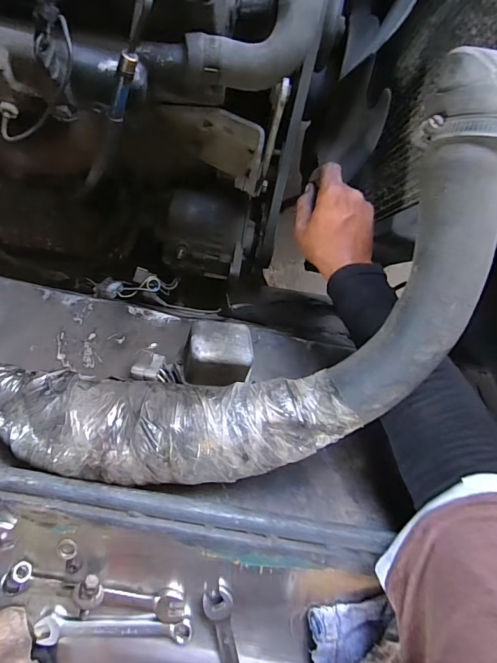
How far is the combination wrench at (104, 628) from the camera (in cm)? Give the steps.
Edges: (33, 630), (191, 630)
Real size across the line of sight ≈ 12.8 cm
Apparent size = 191 − 33 = 158 px
Focal length ≈ 400 px
Depth = focal length × real size ÷ apparent size = 400 × 12.8 ÷ 158 = 32.4 cm
